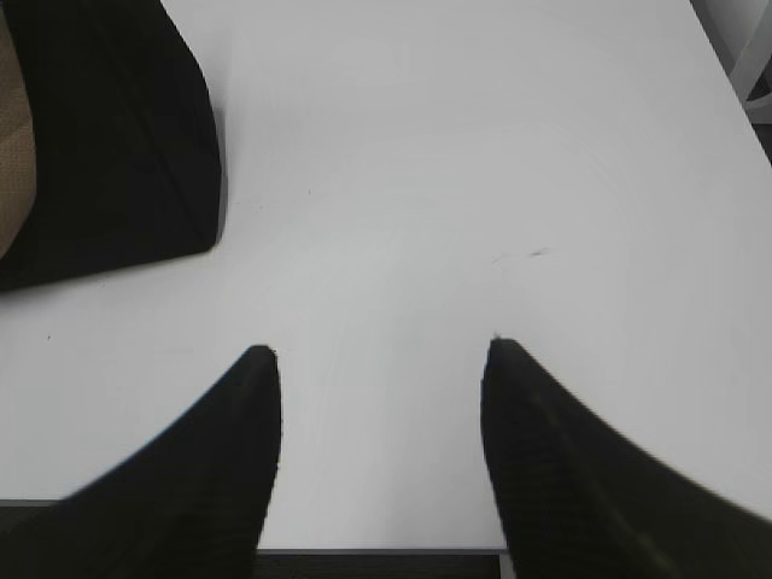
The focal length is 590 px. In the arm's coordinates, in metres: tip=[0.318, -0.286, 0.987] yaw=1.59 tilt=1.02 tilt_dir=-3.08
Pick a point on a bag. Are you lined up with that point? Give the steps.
Bag: pixel (109, 144)
Where the gripper would land if it went straight down: (408, 552)
Offset right in the picture: about -0.148 m
Offset up in the picture: about 0.187 m
Picture right, in the arm's axes = (cos(yaw), sin(yaw)) = (cos(1.59), sin(1.59)) = (-0.019, 1.000)
Picture up, in the arm's axes = (-sin(yaw), cos(yaw)) = (-1.000, -0.019)
Move = offset right * picture right + offset up * picture up = -0.148 * (-0.019, 1.000) + 0.187 * (-1.000, -0.019) = (-0.184, -0.152) m
Goal = tip + move = (0.318, -0.286) + (-0.184, -0.152) = (0.134, -0.438) m
Distance to move = sqrt((-0.184)^2 + (-0.152)^2) = 0.239 m
Lined up (within 0.02 m)? 0.239 >= 0.02, so no
